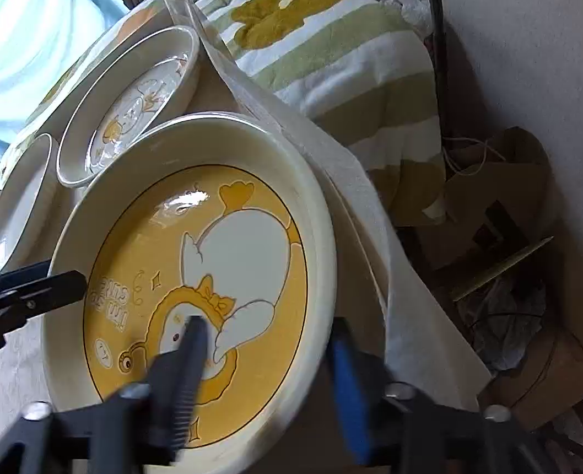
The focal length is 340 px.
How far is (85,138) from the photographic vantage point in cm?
29.6

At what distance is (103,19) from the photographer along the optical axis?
111.4 cm

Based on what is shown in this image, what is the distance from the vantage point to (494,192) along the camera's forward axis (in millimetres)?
628

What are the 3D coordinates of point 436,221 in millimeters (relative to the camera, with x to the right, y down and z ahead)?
(322, -34, 701)

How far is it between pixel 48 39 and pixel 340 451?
5.695 feet

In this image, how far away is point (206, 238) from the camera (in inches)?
7.08

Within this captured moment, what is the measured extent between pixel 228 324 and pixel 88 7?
1.619 meters

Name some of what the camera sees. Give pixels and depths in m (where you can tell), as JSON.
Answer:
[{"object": "plain white wall", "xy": [566, 30]}, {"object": "pale blue cloth", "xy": [15, 47], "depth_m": 0.958}]

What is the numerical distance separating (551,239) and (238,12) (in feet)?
2.960

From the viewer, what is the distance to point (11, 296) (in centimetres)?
11.6

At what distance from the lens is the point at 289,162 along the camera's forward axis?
136mm

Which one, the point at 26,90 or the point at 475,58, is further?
the point at 26,90

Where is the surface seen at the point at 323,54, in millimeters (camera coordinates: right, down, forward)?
(55, -290, 482)

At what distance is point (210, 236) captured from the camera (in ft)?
0.586

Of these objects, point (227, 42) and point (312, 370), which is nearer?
point (312, 370)

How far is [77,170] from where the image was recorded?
0.891 ft

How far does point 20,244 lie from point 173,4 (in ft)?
0.915

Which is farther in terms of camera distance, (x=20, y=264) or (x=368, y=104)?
(x=368, y=104)
